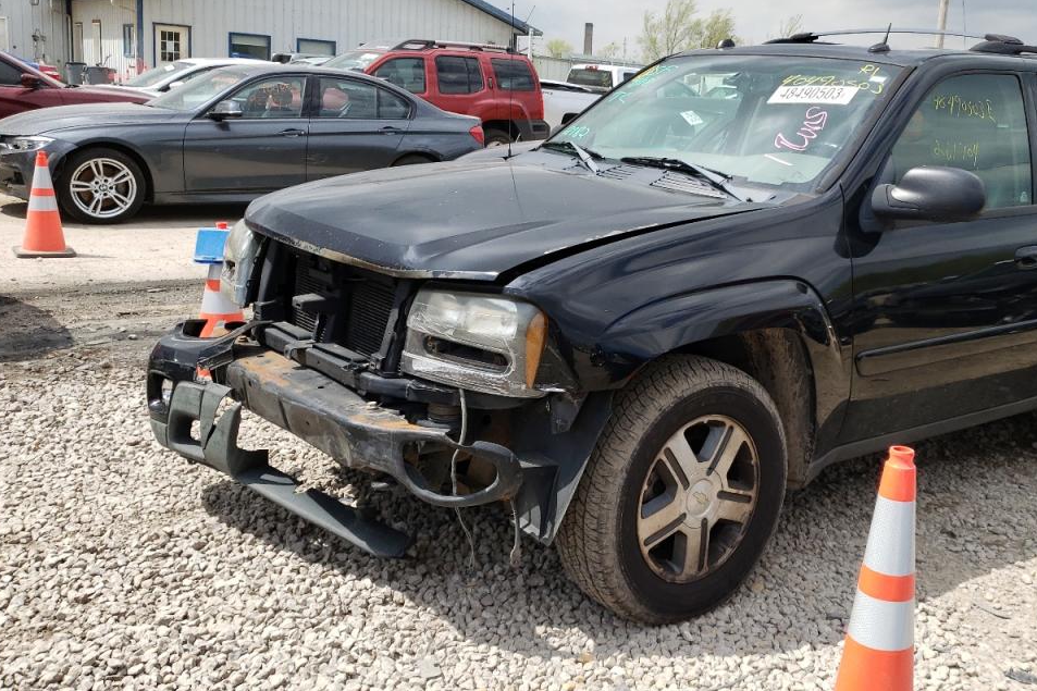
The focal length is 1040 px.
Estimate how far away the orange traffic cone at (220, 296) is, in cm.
412.5
